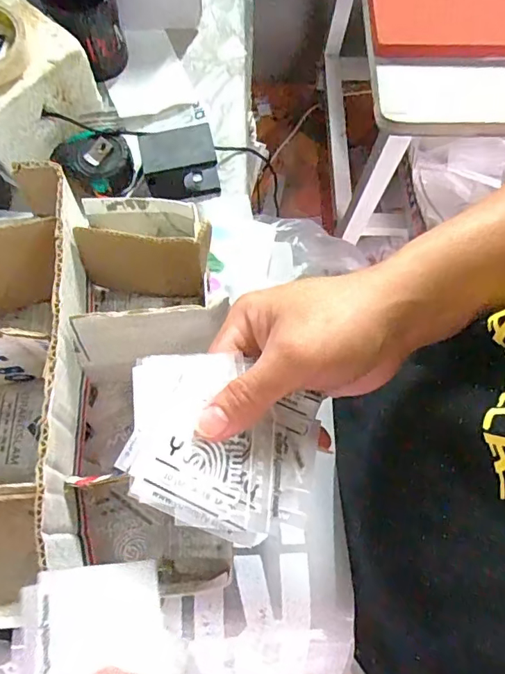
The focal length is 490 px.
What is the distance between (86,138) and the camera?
0.544 meters

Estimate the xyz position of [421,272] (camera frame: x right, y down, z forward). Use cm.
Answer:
(8.6, -3.3, 24.9)

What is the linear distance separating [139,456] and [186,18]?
617 millimetres

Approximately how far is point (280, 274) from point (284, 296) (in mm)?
423

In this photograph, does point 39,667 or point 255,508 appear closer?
point 39,667

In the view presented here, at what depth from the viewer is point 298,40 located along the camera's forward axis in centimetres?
129.7

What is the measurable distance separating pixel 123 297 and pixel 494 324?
300mm

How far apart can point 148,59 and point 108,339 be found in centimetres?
47.2

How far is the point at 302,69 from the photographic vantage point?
135.8 cm

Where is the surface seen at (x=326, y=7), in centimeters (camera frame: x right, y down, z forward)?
(18.3, -81.1, 120.5)

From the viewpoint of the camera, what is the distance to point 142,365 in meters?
0.244

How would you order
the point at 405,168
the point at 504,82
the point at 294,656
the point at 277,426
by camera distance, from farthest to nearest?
the point at 405,168, the point at 504,82, the point at 294,656, the point at 277,426

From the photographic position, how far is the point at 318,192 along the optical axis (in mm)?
1439

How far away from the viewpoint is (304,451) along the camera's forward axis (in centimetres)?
25.0

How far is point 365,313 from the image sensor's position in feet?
0.771

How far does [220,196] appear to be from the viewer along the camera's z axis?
57.4 centimetres

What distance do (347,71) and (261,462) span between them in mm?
1394

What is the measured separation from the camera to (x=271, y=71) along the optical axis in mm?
1387

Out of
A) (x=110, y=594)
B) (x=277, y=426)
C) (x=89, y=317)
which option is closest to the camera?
(x=110, y=594)

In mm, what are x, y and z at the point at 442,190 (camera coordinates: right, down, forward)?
(418, -323, 1080)

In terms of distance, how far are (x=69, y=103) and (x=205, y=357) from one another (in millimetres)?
430

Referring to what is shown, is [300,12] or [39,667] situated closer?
[39,667]

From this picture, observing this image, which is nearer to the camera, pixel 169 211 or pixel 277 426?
pixel 277 426
